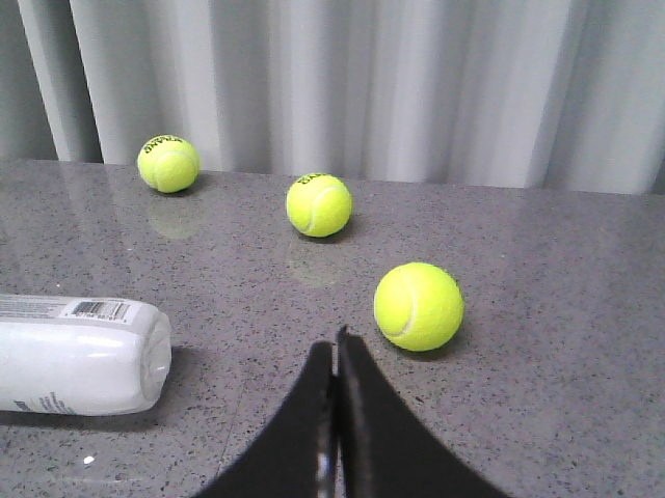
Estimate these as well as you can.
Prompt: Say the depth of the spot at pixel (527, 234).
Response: 0.557 m

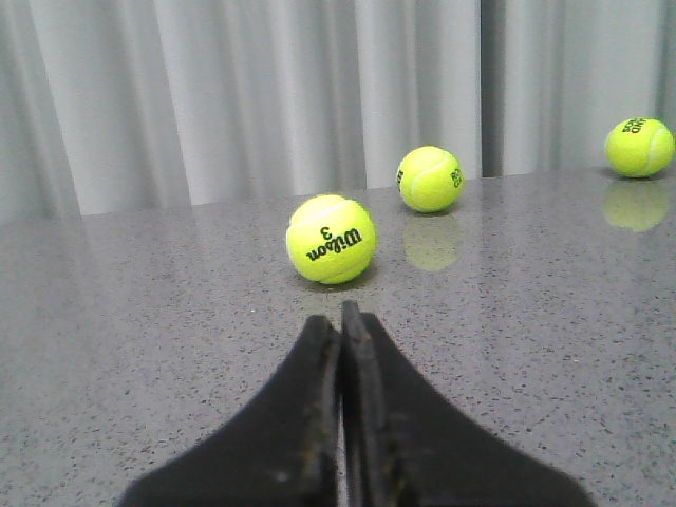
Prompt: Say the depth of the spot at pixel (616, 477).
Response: 0.204 m

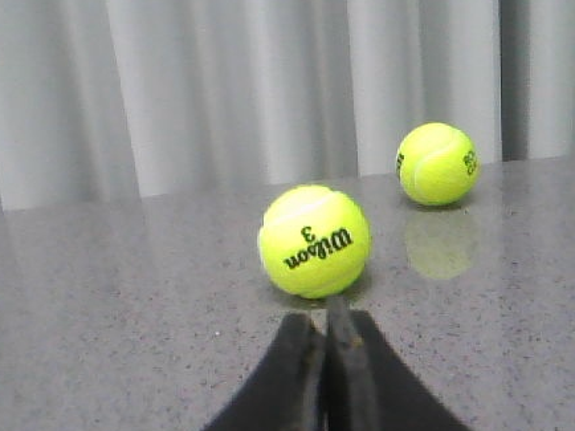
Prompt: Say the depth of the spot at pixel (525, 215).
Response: 0.499 m

